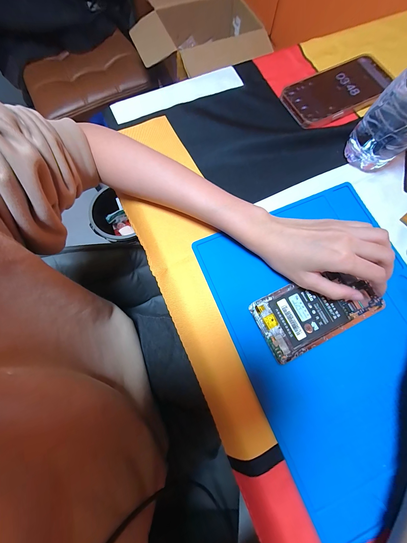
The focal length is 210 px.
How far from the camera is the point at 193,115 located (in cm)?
31.3

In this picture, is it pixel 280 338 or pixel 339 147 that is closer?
pixel 280 338

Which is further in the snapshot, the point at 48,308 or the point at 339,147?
the point at 339,147

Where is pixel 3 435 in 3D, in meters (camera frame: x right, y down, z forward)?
(-0.161, 0.132, 0.171)

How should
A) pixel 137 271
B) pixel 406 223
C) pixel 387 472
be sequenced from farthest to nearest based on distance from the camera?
pixel 137 271 → pixel 406 223 → pixel 387 472

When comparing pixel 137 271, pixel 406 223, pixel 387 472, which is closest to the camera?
pixel 387 472

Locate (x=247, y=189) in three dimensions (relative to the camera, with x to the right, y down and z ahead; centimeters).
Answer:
(5.9, -10.9, 28.2)

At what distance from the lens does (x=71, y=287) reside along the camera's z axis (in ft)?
0.86

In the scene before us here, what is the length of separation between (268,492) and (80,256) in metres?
0.45

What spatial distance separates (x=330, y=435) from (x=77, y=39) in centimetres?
129.0

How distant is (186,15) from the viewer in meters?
0.70

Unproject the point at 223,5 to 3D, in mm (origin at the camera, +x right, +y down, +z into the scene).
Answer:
(65, -890, 711)

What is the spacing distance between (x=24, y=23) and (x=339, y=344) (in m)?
1.29

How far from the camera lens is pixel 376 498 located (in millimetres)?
197

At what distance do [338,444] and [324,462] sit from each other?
0.02 meters

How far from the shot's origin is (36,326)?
24.6cm

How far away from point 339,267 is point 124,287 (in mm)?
425

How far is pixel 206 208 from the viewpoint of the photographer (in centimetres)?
23.2

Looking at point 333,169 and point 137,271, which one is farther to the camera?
point 137,271

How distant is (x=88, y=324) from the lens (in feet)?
1.05

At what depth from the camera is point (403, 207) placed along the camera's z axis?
0.918ft

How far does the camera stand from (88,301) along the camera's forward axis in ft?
0.97

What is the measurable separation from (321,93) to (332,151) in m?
0.10
